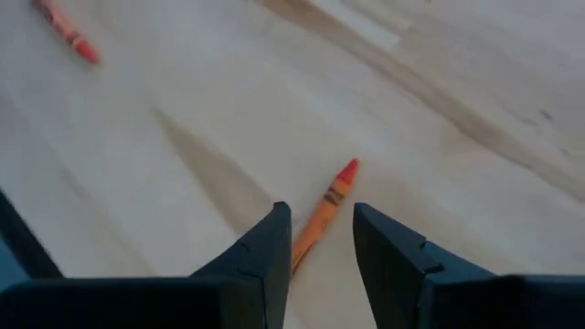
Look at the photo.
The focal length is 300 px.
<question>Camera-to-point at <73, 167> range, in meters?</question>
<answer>about 0.199 metres</answer>
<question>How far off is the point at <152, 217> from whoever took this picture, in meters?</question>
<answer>about 0.179 metres</answer>
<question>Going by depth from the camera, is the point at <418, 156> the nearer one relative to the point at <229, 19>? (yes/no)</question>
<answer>yes</answer>
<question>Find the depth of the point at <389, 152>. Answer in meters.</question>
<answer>about 0.144 metres</answer>
